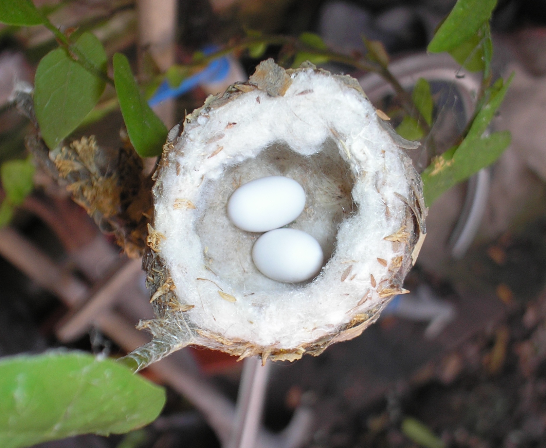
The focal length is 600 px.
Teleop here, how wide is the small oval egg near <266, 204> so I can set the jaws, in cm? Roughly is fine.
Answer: 1 cm.
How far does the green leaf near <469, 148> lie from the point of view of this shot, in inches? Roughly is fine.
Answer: 4 in.
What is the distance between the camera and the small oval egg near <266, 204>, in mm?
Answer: 103 mm.
